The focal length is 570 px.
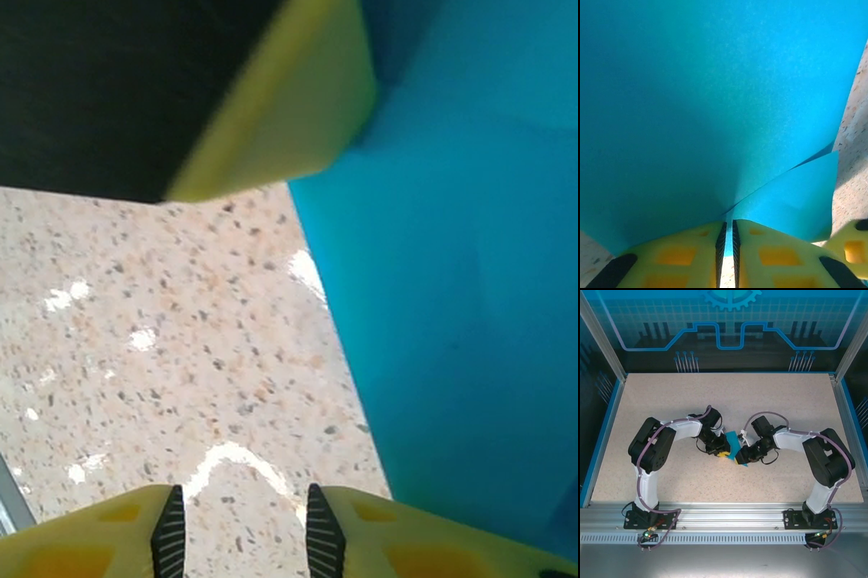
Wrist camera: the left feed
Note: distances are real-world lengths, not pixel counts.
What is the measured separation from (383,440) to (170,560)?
47mm

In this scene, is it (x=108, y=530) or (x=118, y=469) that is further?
(x=118, y=469)

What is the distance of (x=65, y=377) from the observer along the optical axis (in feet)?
0.625

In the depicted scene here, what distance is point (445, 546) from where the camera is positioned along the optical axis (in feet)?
0.229

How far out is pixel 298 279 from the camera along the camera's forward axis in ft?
0.385

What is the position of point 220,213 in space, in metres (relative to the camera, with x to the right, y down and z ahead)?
(-0.016, -0.017, 0.130)

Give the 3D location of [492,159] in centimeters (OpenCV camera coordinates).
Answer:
(3.1, -2.0, 9.0)

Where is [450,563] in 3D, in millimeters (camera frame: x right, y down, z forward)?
(20, 34, 70)

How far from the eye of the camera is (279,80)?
0.069m

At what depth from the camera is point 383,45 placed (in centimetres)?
9.8

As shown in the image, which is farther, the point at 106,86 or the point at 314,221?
the point at 314,221

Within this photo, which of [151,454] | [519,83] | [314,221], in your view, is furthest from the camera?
[151,454]

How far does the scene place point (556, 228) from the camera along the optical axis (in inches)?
3.36

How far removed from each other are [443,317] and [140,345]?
0.301 ft

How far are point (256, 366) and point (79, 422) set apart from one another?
9.2cm

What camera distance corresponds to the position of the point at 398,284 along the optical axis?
0.102 metres

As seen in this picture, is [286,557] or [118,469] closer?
[286,557]

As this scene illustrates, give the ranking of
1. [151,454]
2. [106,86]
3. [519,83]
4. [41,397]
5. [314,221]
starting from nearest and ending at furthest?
1. [106,86]
2. [519,83]
3. [314,221]
4. [151,454]
5. [41,397]

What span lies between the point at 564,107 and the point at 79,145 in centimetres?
6.6

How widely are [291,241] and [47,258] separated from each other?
0.108m

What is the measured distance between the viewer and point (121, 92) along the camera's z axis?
6.3cm

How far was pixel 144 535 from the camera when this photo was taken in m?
0.068
